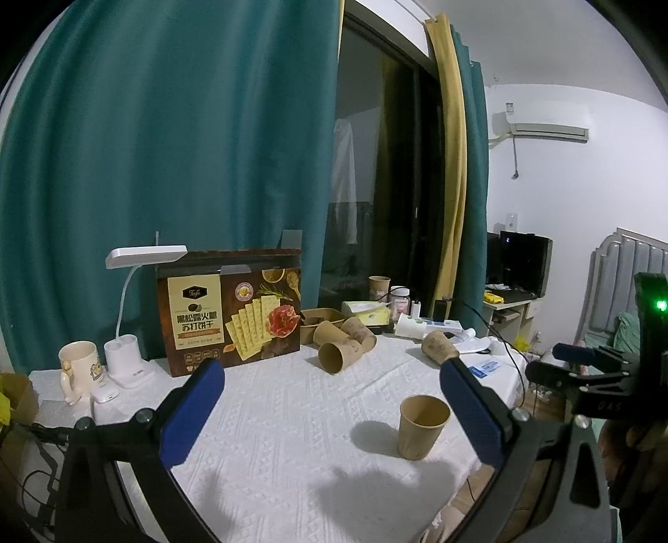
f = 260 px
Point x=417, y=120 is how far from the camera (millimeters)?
1212 mm
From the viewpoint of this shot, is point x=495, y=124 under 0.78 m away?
nope
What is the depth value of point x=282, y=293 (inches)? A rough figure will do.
24 in
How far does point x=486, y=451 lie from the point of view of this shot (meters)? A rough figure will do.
0.06 m
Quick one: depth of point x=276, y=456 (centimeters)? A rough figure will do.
31 cm
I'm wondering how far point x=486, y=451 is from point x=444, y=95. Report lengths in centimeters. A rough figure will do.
156 cm
